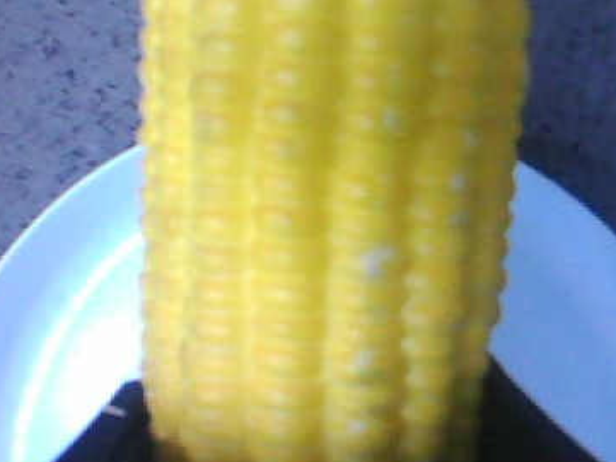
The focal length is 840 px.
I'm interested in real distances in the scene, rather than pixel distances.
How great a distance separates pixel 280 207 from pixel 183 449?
0.030 metres

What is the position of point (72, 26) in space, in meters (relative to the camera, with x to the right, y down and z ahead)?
(-0.065, -0.056, 0.229)

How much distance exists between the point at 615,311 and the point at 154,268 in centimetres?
12.5

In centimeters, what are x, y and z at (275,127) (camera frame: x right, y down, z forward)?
(-0.3, -1.0, 8.4)

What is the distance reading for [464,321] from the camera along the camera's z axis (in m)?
0.092

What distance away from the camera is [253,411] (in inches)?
3.49

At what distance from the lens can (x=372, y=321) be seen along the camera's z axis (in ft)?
0.285

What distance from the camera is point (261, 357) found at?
8.7 cm

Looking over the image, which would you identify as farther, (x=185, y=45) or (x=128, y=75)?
(x=128, y=75)

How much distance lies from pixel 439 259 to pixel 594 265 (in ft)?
0.358

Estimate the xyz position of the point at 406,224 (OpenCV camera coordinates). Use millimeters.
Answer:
(10, -1, 87)

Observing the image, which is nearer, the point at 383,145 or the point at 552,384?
the point at 383,145

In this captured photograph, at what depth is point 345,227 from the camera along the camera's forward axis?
8.5cm

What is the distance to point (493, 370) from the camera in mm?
100

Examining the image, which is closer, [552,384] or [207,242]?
[207,242]

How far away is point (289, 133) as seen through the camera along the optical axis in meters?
0.084

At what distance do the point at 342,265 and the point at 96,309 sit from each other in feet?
0.467

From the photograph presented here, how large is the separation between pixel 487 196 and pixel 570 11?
134 millimetres

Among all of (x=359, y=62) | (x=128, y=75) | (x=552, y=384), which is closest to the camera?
(x=359, y=62)

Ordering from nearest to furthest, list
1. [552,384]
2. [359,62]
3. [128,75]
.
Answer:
[359,62], [552,384], [128,75]

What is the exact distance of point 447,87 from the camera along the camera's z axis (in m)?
0.085

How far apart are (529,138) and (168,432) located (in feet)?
0.458

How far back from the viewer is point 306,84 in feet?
0.272
